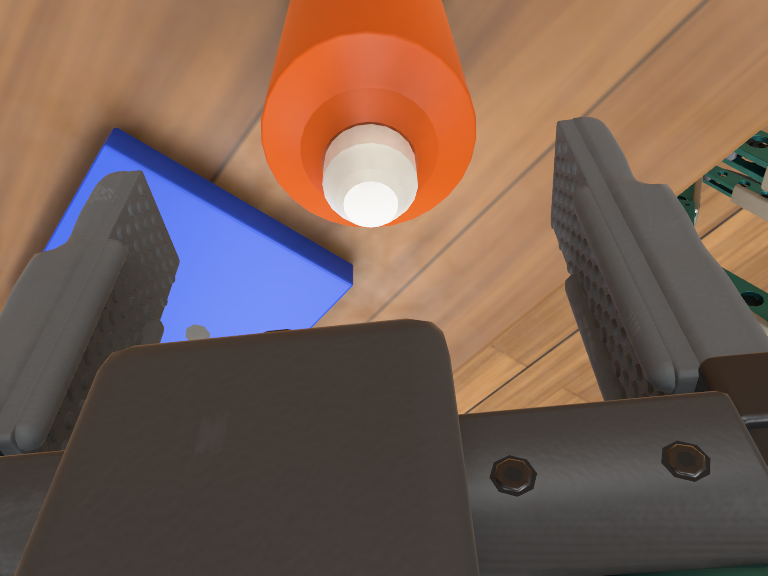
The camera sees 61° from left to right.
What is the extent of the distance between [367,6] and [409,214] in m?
0.068

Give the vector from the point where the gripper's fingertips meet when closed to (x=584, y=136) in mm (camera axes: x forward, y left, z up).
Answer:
(-20, -49, 10)

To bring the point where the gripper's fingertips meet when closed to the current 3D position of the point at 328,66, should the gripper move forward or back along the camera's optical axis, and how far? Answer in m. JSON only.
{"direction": "forward", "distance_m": 0.034}

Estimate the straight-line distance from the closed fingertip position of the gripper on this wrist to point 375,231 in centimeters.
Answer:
21.9

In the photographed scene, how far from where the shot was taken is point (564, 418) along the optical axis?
0.073 m

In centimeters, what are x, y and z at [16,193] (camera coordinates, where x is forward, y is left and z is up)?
(35.1, 19.9, 5.1)

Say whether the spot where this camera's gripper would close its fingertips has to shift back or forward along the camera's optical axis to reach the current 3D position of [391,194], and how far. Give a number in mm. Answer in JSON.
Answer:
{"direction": "forward", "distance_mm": 24}

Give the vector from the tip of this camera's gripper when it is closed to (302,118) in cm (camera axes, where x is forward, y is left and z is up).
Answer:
(4.1, 1.8, 2.9)

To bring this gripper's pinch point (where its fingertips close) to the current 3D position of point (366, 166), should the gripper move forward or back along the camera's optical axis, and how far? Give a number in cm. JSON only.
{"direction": "forward", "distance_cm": 2.2}

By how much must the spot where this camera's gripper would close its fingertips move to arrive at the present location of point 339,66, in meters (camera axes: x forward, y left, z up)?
(0.033, 0.006, 0.043)

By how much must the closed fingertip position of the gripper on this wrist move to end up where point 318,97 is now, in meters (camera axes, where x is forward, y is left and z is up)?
(0.037, 0.012, 0.034)

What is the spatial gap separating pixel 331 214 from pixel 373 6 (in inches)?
2.68

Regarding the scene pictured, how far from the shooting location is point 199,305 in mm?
382

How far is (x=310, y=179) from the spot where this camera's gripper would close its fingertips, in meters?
0.057

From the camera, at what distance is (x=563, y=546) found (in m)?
0.062

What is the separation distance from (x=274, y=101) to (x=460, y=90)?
57 mm

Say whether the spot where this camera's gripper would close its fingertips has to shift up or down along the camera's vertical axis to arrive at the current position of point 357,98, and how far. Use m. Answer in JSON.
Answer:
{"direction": "up", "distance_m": 0.033}

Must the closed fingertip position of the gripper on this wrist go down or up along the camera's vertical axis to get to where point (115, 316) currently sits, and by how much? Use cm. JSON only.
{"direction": "down", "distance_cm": 2.8}

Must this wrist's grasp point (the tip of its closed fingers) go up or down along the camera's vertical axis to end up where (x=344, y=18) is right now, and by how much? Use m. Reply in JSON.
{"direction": "up", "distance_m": 0.060}

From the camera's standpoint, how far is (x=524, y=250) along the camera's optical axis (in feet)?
1.271
